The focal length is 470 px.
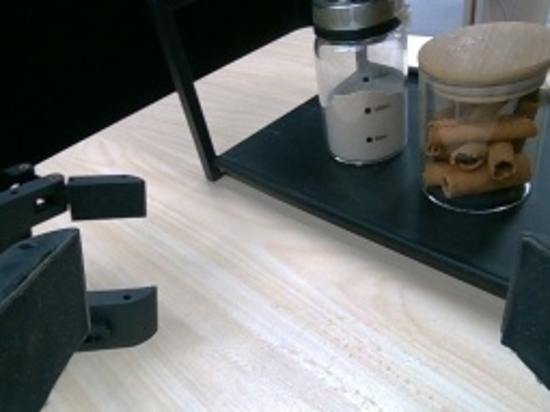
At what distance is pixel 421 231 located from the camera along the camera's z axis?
268 mm

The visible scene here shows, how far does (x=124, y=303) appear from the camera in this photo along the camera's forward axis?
6.39 inches

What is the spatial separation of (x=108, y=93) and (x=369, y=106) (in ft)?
2.355

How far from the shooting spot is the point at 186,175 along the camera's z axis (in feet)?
1.261

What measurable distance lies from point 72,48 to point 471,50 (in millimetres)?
760

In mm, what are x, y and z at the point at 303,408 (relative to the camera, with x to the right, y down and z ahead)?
(12, 89, 204)

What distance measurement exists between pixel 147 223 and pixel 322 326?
161 mm

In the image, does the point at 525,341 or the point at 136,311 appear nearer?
the point at 525,341

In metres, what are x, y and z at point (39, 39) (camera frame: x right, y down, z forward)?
(-0.397, -0.280, 0.774)

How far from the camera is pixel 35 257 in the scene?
7.9 centimetres

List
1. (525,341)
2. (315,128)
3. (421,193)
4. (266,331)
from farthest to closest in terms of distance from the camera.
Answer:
1. (315,128)
2. (421,193)
3. (266,331)
4. (525,341)

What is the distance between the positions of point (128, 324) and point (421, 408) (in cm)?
12.6

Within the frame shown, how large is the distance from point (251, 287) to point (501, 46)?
0.183 meters

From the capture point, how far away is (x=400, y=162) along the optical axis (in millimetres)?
324

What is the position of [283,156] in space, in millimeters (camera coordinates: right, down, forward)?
(6, -37, 356)

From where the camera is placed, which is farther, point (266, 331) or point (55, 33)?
point (55, 33)

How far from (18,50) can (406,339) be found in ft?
2.583

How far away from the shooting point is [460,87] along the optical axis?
0.766 ft

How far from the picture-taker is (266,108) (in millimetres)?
458

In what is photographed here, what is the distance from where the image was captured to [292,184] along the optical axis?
12.80 inches

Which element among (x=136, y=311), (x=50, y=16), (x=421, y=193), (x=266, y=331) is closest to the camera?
(x=136, y=311)

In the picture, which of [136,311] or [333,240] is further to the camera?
[333,240]

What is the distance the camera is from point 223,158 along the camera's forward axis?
1.180 ft
